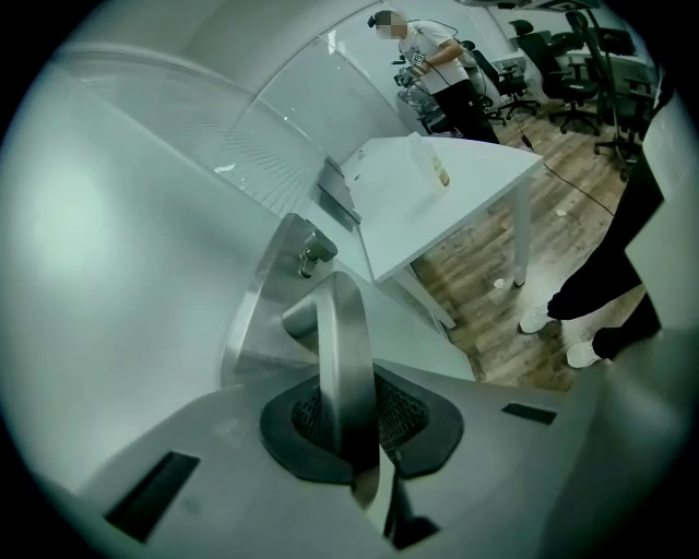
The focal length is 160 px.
Input: Between point (x=424, y=246) and point (x=462, y=238), which is at greater depth?
Output: point (x=462, y=238)
Input: What's the range from the camera to point (x=470, y=297)? Round it.
Output: around 86 centimeters
Input: What's the distance from my viewpoint to point (x=398, y=183)? Round it.
Output: around 67 centimeters
Input: Is point (x=477, y=224) out past 60 centimeters from the camera? Return a boolean.
Output: true
Input: How distant is point (x=486, y=333) from point (x=470, y=297)? Round it.
Output: around 23 centimeters
Input: If you stretched a string from point (x=398, y=183) straight to point (x=424, y=246), how long would it be? Round it.
Output: around 43 centimeters
Input: please estimate depth for point (x=501, y=246)
Round it.
Output: around 83 centimeters
Input: Need depth of point (x=486, y=333) from the camera. Round it.
Output: around 71 centimeters
